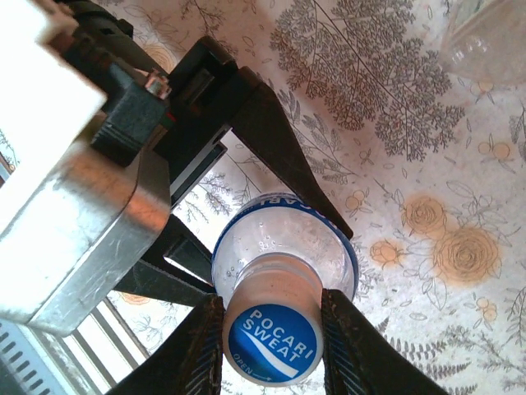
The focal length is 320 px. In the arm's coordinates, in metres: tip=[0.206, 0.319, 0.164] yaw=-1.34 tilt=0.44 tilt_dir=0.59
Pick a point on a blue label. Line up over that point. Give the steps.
Blue label: at (274, 342)
Where the gripper would land: (270, 307)
Error right in the image ~ 0.002 m
Error up in the image ~ -0.008 m
Image right, in the arm's axes = (cos(yaw), sin(yaw)) = (cos(-1.34), sin(-1.34)) = (0.229, -0.973)
Image up, in the arm's axes = (-sin(yaw), cos(yaw)) = (0.973, 0.229)
Move = error right * image right + error up * image up = 0.002 * (0.229, -0.973) + (-0.008) * (0.973, 0.229) = (-0.007, -0.004) m
Goal = tip + move = (0.206, 0.319) + (-0.007, -0.004) = (0.199, 0.315) m
Distance to move = sqrt((-0.007)**2 + (-0.004)**2) = 0.008 m
Lined up before moving (within 0.02 m)? 0.008 < 0.02, so yes
